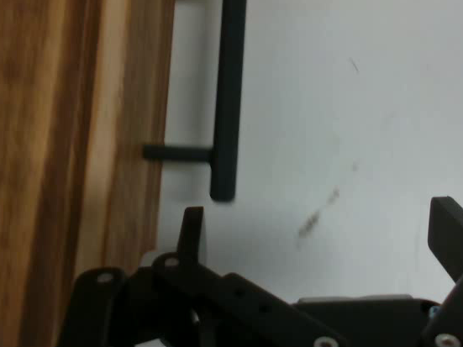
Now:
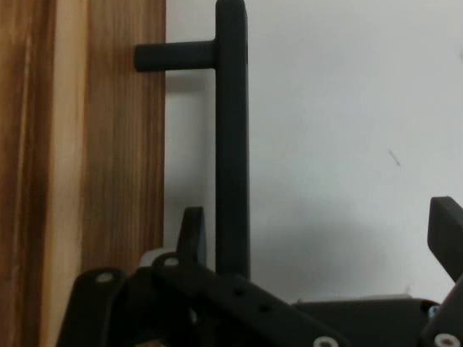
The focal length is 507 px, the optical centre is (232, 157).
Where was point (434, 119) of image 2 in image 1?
[390, 38]
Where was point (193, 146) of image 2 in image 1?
[197, 46]
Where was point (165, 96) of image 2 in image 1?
[175, 4]
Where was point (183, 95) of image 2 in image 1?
[191, 5]
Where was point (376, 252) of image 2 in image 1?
[336, 135]
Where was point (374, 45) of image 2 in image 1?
out of view
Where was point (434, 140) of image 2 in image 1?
[388, 54]
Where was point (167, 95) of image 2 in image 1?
[178, 3]
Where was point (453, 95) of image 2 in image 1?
[405, 21]
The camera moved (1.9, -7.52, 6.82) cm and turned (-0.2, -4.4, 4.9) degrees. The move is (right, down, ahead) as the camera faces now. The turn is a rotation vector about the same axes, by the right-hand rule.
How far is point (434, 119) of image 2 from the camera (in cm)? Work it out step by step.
In image 1: (390, 38)
Lens distortion: small
With the camera's turn undone = (390, 38) rotated by (0.2, 4.4, -4.9) degrees = (423, 18)
Disparity in y = 18 - 119 = -101 px
Pixels from centre = 18 - 157 = -139 px
Depth = (focal length × move down - pixels from centre × move ahead) / disparity = (507 × (-7.52) - (-139) × 6.82) / (-101) = (-3812.64 - (-947.98)) / (-101) = -2864.66 / (-101) = 28.4 cm
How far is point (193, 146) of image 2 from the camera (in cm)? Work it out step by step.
In image 1: (197, 46)
Lens distortion: small
With the camera's turn undone = (197, 46) rotated by (0.2, 4.4, -4.9) degrees = (227, 46)
Disparity in y = 46 - 146 = -100 px
Pixels from centre = 46 - 157 = -111 px
Depth = (focal length × move down - pixels from centre × move ahead) / disparity = (507 × (-7.52) - (-111) × 6.82) / (-100) = (-3812.64 - (-757.02)) / (-100) = -3055.62 / (-100) = 30.6 cm
